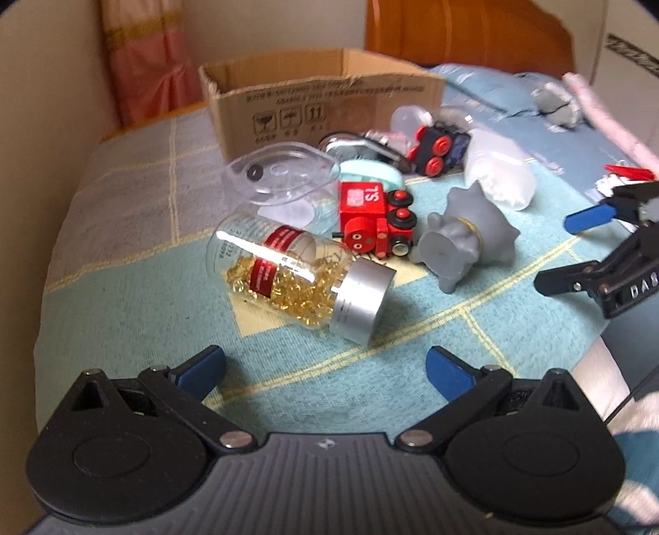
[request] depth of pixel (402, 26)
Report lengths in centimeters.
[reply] The depth is 85.4cm.
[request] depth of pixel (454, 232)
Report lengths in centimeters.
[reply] The depth is 15.3cm.
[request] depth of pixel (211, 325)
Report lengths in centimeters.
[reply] The depth is 16.3cm.
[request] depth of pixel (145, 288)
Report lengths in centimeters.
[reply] The depth is 17.7cm.
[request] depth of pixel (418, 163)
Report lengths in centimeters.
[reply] The depth is 26.1cm.
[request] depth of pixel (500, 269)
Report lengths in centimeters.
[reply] The depth is 19.4cm.
